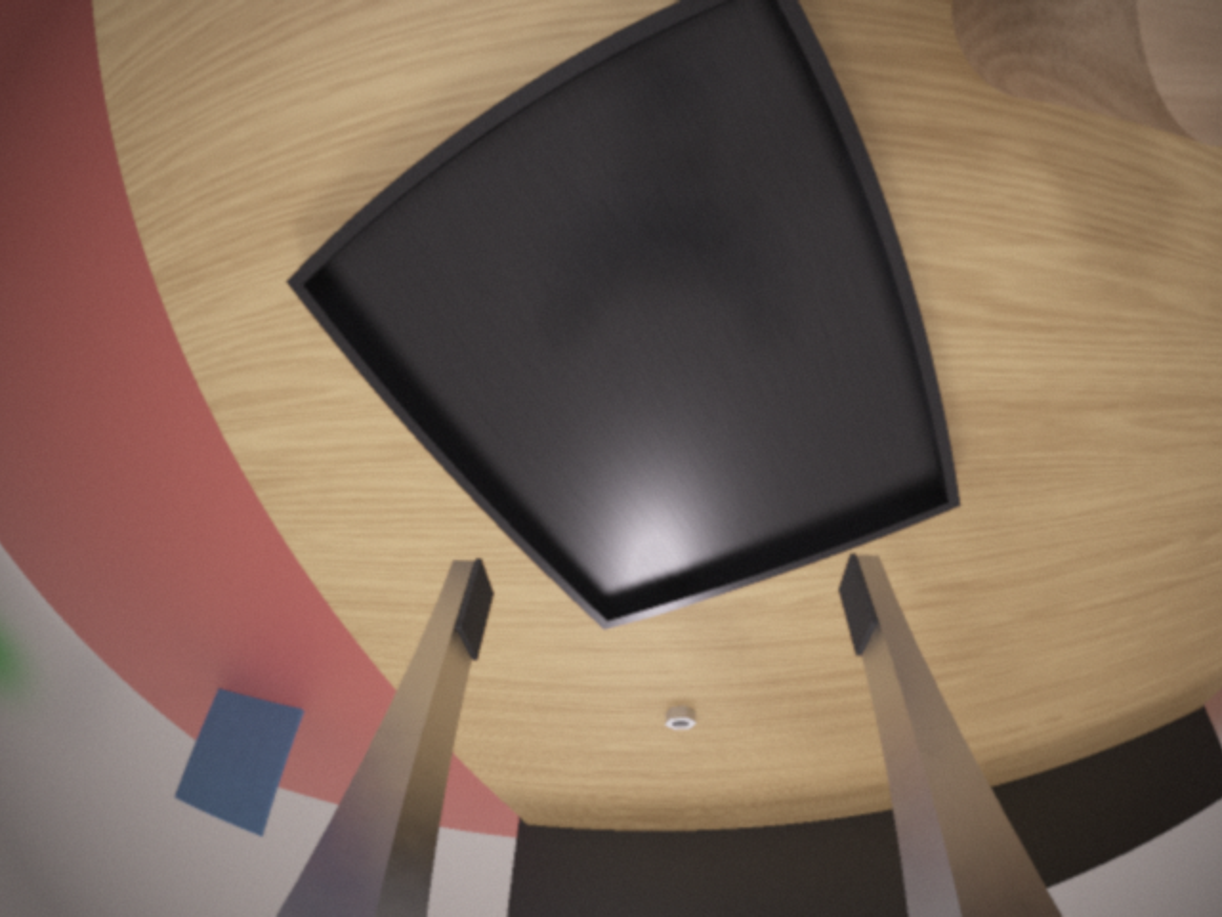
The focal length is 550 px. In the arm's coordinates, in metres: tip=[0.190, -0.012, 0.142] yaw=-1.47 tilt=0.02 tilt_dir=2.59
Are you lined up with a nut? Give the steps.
Nut: pixel (680, 717)
Spot straight below the gripper: (665, 413)
Offset right in the picture ≈ 0.008 m
Offset up in the picture ≈ -0.209 m
Picture right, in the arm's axes = (cos(yaw), sin(yaw)) = (cos(-1.47), sin(-1.47)) = (0.101, -0.995)
Picture up, in the arm's axes = (-sin(yaw), cos(yaw)) = (0.995, 0.101)
Move = offset right · picture right + offset up · picture up = 0.008 · (0.101, -0.995) + (-0.209) · (0.995, 0.101) = (-0.207, -0.029) m
Goal = tip + move = (0.190, -0.012) + (-0.207, -0.029) = (-0.017, -0.041) m
Distance to move = √((-0.207)² + (-0.029)²) = 0.209 m
Lined up (within 0.02 m)? 0.209 ≥ 0.02, so no
